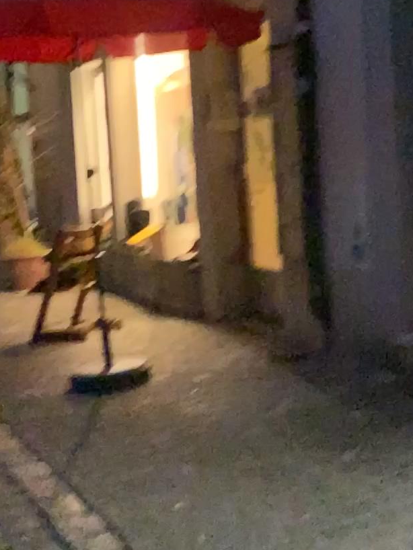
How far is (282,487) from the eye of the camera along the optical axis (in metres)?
3.77

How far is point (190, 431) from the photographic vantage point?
452cm

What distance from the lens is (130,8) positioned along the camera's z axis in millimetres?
4784

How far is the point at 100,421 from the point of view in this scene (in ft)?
15.8

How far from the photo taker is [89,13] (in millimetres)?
4791
